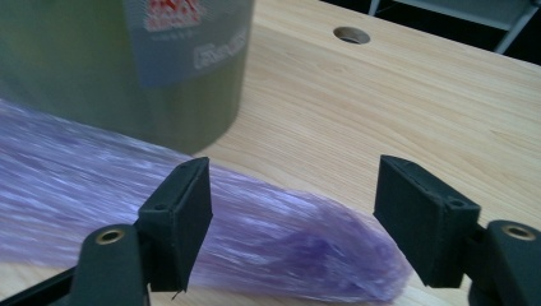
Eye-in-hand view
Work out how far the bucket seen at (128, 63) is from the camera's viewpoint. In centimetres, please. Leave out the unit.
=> 12.9
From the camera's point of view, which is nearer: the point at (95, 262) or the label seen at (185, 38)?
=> point at (95, 262)
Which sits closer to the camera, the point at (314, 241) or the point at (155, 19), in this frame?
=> point at (155, 19)
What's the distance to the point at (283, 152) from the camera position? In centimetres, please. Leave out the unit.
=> 21.5
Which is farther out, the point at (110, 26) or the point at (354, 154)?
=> point at (354, 154)
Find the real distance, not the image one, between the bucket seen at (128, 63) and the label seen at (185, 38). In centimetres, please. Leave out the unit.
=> 2.9
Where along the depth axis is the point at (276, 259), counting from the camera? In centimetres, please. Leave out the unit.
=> 15.4
